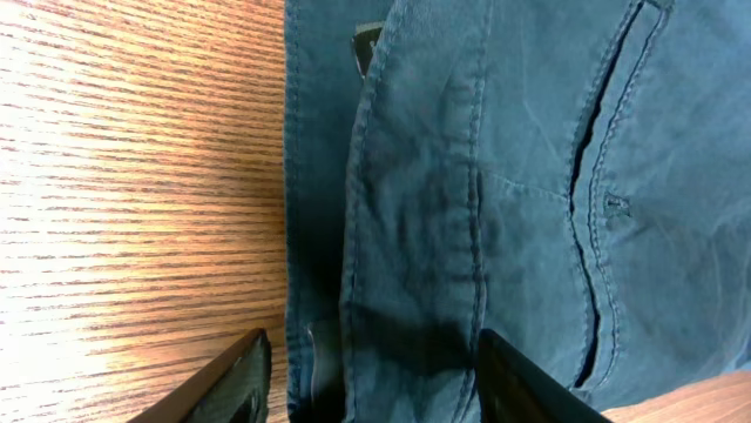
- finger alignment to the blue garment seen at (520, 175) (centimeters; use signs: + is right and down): +5.1, -2.5
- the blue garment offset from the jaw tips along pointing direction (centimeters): 5.5
